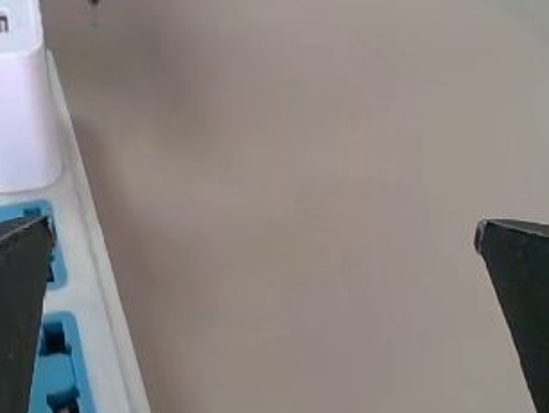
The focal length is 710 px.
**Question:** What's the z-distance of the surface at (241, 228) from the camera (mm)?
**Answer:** 245 mm.

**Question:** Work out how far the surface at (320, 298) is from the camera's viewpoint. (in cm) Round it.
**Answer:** 23 cm.

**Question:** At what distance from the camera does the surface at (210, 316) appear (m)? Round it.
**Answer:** 0.22 m.

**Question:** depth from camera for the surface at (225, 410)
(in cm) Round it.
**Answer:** 20 cm.

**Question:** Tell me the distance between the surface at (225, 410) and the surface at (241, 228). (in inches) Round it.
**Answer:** 3 in.

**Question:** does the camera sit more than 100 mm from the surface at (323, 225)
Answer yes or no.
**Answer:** Yes.

